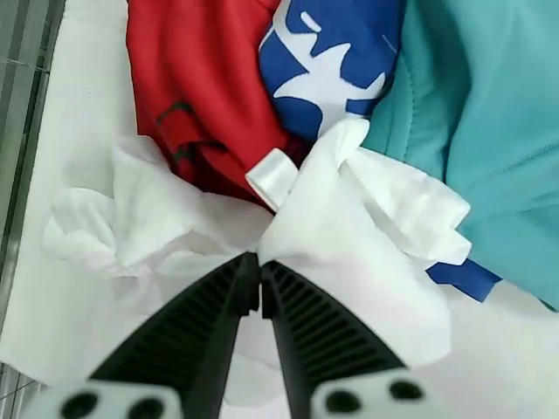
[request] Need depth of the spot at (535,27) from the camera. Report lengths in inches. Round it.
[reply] Roughly 5 inches.
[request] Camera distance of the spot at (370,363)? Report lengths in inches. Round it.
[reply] Its depth is about 3 inches.
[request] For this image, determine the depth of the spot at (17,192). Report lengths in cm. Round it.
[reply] Approximately 31 centimetres.
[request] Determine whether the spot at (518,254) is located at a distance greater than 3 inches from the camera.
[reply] yes
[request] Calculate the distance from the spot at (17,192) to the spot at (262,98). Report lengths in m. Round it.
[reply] It comes to 0.25 metres.
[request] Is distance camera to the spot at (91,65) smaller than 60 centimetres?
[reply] yes
